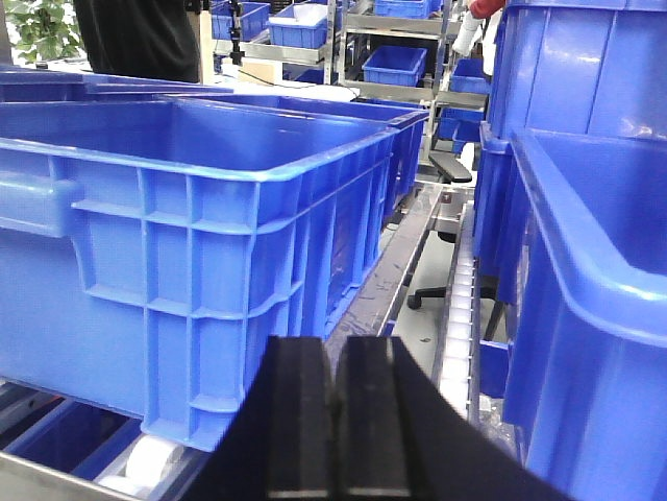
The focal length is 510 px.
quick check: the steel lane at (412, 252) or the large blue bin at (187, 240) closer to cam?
large blue bin
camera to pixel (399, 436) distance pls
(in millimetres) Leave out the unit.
82
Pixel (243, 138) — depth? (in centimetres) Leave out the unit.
66.0
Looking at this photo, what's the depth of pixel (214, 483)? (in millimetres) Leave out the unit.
70
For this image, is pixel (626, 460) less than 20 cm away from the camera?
yes
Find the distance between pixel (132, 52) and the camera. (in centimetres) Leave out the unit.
168.6
